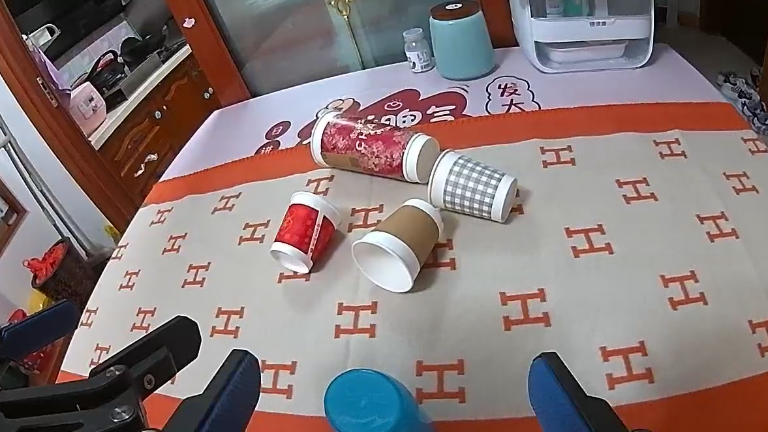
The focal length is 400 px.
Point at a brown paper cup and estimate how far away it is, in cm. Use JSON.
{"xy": [393, 252], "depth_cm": 39.0}
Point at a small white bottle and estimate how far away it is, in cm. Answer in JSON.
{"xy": [417, 49], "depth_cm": 73.8}
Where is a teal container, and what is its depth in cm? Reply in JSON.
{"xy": [461, 44], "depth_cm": 65.1}
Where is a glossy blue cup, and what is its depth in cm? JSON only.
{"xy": [370, 409], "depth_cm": 25.9}
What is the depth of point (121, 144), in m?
1.40
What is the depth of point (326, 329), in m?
0.43
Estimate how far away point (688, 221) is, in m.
0.39
